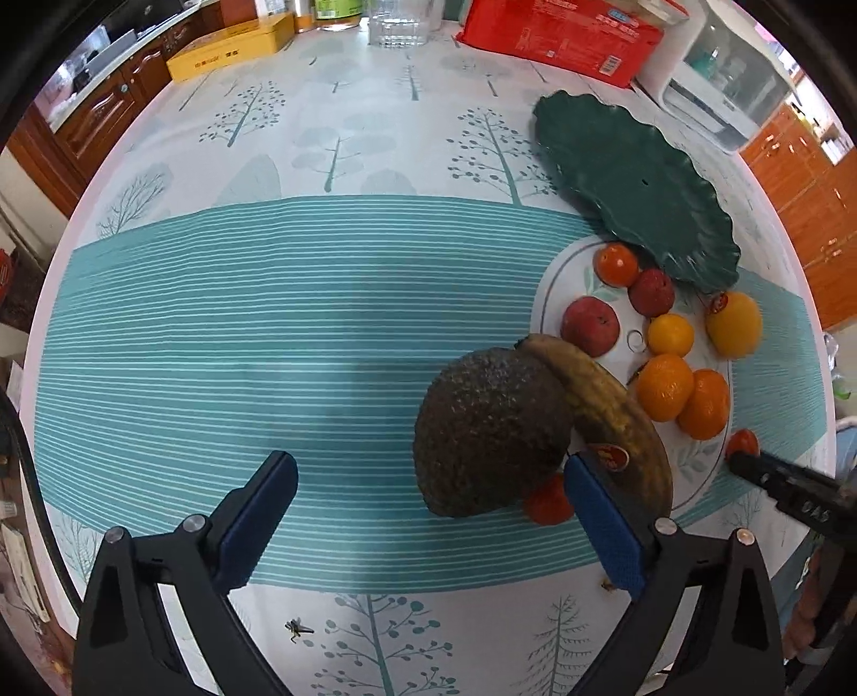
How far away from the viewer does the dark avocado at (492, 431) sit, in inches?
4.2 in
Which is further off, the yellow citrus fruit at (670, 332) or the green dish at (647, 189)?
The green dish
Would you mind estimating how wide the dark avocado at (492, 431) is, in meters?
0.063 m
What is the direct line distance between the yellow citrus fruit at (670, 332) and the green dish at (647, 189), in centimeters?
16.4 cm
